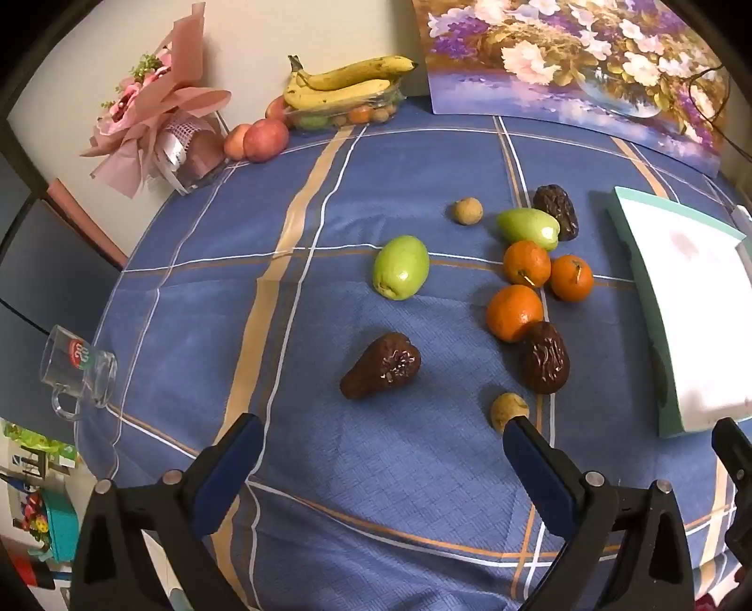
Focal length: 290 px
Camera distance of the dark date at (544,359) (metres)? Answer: Estimated at 0.146 m.
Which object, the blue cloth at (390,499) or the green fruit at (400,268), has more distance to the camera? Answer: The green fruit is further away.
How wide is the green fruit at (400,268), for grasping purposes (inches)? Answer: Best guess: 1.5 in.
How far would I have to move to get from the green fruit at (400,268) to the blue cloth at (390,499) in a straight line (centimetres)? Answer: Straight line: 15.1 cm.
